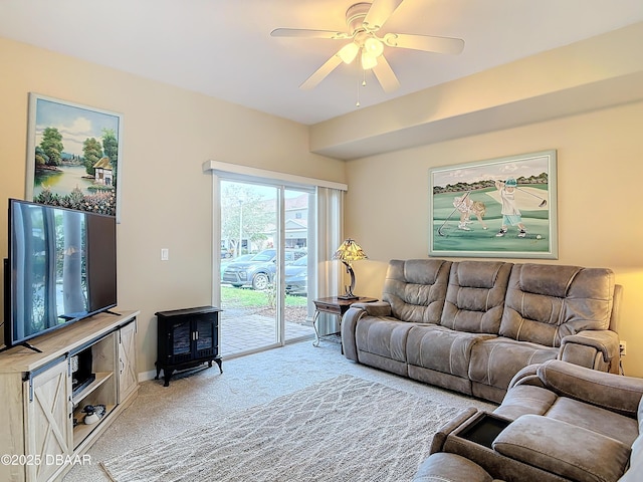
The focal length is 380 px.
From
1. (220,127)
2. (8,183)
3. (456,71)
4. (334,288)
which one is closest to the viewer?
(8,183)

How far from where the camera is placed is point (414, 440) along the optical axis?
2461 millimetres

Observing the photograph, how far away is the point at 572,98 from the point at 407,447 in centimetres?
303

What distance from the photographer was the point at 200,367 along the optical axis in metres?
3.86

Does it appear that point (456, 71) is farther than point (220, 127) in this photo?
No

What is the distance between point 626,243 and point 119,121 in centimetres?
457

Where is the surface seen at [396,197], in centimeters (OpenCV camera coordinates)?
(96, -56, 495)

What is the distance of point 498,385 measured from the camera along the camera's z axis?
2.92m

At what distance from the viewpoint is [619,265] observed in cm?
334

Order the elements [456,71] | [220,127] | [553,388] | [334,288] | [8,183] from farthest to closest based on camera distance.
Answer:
1. [334,288]
2. [220,127]
3. [456,71]
4. [8,183]
5. [553,388]

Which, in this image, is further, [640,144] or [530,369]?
[640,144]

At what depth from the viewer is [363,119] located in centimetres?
444

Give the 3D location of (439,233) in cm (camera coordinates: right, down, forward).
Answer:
(137, -9, 448)

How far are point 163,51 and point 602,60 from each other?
3371 mm

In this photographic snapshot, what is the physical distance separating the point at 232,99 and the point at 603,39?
10.9 feet

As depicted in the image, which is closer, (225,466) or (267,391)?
(225,466)

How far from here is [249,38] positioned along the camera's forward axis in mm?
2914

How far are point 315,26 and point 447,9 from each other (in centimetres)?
90

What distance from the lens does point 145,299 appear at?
3.62 metres

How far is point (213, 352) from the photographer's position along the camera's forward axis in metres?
3.77

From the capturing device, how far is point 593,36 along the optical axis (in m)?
2.86

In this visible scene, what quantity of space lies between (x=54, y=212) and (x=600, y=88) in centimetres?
403

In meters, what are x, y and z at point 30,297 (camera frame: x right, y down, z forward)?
(-1.65, 0.32, 2.18)
